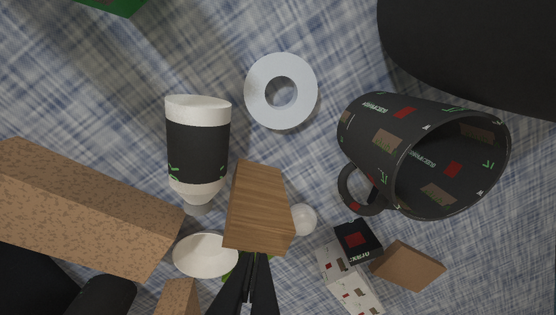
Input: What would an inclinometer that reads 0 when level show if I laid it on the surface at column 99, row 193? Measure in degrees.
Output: 90 deg
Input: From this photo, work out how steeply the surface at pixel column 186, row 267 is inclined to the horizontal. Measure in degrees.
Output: 56 deg
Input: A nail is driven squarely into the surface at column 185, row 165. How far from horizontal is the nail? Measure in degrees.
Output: 79 deg
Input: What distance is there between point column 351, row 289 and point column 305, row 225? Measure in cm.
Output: 12 cm
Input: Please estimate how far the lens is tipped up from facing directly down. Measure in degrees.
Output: 26 deg
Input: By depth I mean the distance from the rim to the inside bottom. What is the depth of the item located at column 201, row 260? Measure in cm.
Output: 2 cm
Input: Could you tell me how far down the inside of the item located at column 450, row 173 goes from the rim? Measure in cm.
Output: 11 cm
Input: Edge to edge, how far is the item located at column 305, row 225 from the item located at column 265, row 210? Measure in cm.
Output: 3 cm
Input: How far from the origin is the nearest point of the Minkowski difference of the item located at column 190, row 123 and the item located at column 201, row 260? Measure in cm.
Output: 4 cm
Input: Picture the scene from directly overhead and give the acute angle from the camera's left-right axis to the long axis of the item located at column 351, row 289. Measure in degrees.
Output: 58 deg
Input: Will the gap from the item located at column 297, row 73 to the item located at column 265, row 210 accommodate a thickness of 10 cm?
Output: No
